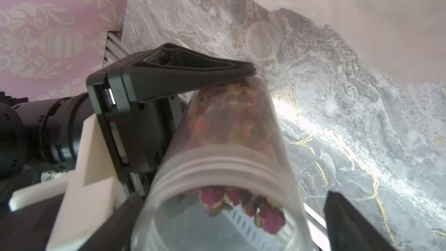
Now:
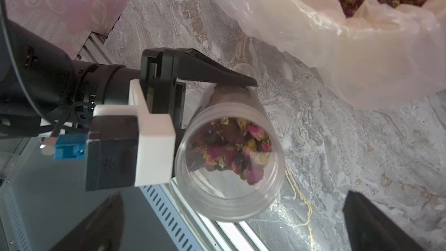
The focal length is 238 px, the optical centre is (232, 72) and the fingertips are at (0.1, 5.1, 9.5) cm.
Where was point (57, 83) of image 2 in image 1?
[2, 149]
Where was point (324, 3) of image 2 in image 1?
out of view
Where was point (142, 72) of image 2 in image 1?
[94, 106]
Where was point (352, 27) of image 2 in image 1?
out of view
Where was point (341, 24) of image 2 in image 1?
out of view
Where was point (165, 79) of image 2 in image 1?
[123, 108]
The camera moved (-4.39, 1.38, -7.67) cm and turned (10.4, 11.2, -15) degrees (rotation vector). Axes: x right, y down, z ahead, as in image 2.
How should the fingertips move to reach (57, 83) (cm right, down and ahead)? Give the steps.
In image 1: (2, 149)
Lens distortion: small
Corrected for the turn = (2, 149) rotated by (-10.4, -11.2, 15) degrees = (-158, 135)
Parallax in x = -158 - 57 = -215 px
Pixels from centre = -158 - 232 = -390 px
Depth = (focal length × move right - pixels from centre × move ahead) / parallax = (238 × (-4.39) - (-390) × (-7.67)) / (-215) = (-1044.82 - 2991.3) / (-215) = -4036.12 / (-215) = 18.8 cm
Right of the camera = (x - centre x) × depth / focal length = (57 - 232) × 18.8 / 238 = -13.8 cm
Down from the camera = (y - centre y) × depth / focal length = (83 - 72) × 18.8 / 238 = 0.9 cm
Offset = (right, down, depth) - fingertips = (-13.8, 0.9, 18.8) - (0.1, 5.1, 9.5) = (-13.9, -4.2, 9.3) cm
Would the fingertips close on that exact spot? no
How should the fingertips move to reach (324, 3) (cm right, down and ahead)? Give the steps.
In image 1: out of view, so can't triangulate
Estimated depth ≈ 14.3 cm
Right of the camera ≈ 5.5 cm
Down from the camera ≈ -3.8 cm
Offset = (right, down, depth) - fingertips = (5.5, -3.8, 14.3) - (0.1, 5.1, 9.5) = (5.4, -8.9, 4.8) cm
Would the fingertips close on that exact spot? no
